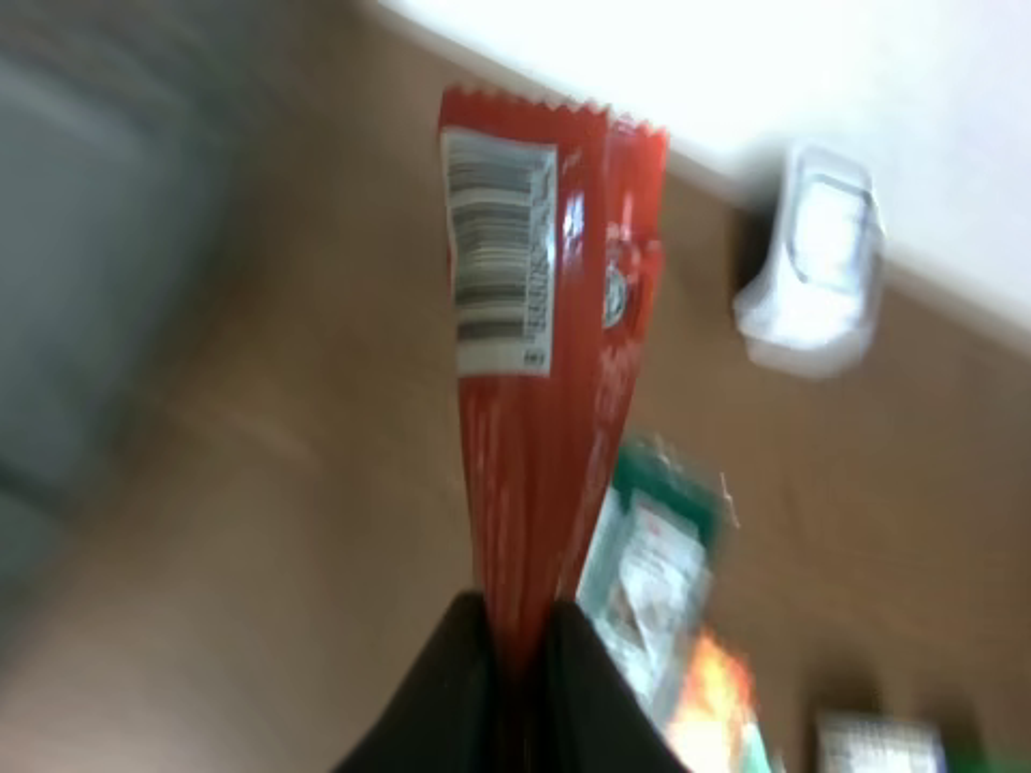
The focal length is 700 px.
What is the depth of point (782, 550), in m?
0.531
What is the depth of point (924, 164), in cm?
56.1
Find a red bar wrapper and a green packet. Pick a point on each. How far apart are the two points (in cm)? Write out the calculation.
Red bar wrapper: at (550, 168), depth ≈ 9.6 cm
Green packet: at (647, 572), depth ≈ 46.4 cm
Difference across the image ≈ 17.3 cm
Depth difference = 46.4 − 9.6 = 36.8 cm
Straight-line distance = √(difference across the image² + depth difference²) = √(17.3² + 36.8²) = 40.7 cm
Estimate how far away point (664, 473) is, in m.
0.508
